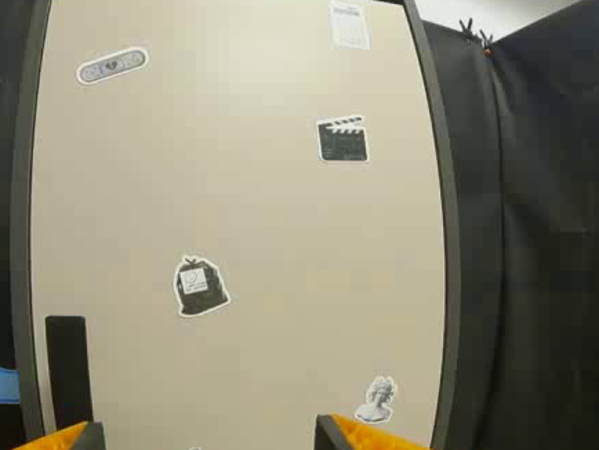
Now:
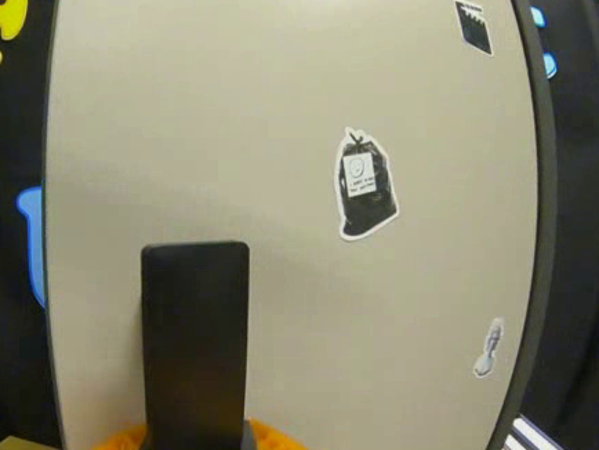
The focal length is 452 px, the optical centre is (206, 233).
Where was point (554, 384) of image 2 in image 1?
[454, 422]
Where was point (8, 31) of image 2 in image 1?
out of view
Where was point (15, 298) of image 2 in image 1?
out of view
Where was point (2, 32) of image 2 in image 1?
out of view
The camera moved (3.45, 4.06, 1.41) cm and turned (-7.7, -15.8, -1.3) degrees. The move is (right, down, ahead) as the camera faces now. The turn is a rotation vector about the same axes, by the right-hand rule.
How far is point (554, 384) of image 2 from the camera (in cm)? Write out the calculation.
Same point in image 1: (454, 422)
Lens distortion: too large to triangulate
Depth by eye ≈ 79.9 cm
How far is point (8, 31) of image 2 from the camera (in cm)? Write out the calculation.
Same point in image 1: out of view, so can't triangulate
Depth by eye ≈ 80.3 cm
